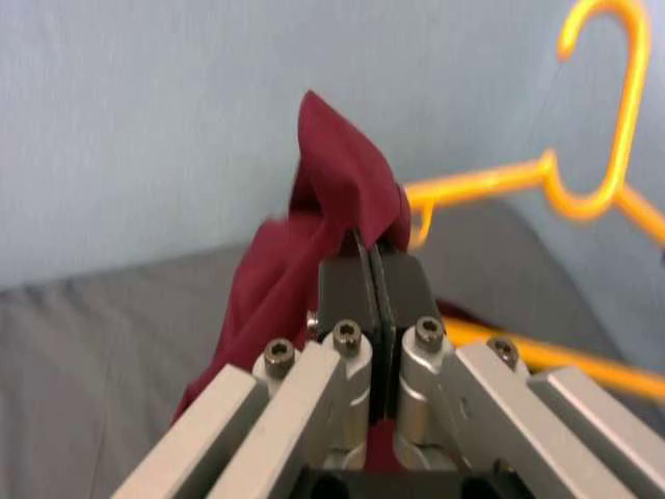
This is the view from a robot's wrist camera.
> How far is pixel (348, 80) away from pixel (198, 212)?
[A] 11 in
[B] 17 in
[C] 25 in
A
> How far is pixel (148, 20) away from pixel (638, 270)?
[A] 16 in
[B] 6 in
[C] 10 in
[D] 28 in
D
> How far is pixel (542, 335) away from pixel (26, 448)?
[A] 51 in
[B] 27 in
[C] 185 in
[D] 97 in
B
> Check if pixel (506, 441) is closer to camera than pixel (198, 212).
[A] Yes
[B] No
A
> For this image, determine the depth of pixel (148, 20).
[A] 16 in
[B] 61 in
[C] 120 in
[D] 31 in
A
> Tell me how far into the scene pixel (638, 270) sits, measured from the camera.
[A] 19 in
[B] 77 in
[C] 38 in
A
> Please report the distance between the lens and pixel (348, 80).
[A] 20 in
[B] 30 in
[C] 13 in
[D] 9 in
A
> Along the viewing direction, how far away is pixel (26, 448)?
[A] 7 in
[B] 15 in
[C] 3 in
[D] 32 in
B
